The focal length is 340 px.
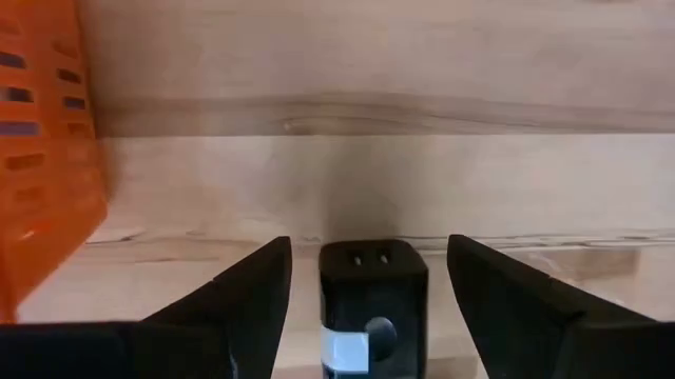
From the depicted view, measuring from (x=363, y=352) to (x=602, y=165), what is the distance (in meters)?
0.114

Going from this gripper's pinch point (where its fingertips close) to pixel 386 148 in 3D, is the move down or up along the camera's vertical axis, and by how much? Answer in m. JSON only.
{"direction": "up", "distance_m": 0.034}

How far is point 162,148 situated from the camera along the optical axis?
0.115 m

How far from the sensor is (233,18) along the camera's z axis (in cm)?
11.0

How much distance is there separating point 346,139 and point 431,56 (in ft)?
0.134

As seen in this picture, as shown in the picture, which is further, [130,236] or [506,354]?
[130,236]

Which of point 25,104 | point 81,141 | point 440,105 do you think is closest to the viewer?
point 25,104

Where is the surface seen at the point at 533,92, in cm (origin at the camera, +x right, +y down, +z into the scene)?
(6.7, -3.6, 12.2)

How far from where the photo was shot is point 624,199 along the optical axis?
133 millimetres

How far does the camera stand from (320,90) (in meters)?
0.116

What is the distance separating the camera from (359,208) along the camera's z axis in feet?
0.407

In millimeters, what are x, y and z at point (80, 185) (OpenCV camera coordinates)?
(-76, -2, 96)

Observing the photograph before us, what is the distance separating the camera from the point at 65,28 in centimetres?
9.5

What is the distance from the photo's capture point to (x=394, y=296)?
0.098m

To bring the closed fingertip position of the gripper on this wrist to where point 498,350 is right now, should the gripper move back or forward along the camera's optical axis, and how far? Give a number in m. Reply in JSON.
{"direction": "back", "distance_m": 0.030}

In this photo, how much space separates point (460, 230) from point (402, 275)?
4.2 cm

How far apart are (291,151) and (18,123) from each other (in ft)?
0.226

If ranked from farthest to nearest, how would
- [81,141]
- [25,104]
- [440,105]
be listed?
1. [440,105]
2. [81,141]
3. [25,104]

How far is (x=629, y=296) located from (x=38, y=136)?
0.208 m

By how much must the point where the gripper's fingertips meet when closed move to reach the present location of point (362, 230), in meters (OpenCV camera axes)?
(-0.005, -0.004, 0.016)

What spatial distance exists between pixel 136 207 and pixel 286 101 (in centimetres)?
6.4

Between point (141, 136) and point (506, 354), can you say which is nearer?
point (506, 354)

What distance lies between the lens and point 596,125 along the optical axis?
0.127 meters

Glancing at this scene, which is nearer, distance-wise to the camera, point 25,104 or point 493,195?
point 25,104

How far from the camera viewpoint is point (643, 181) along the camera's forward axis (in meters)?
0.133

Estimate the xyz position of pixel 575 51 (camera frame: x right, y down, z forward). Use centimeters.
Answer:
(8.2, -5.0, 12.1)

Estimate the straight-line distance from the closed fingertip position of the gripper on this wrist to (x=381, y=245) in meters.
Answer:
0.011
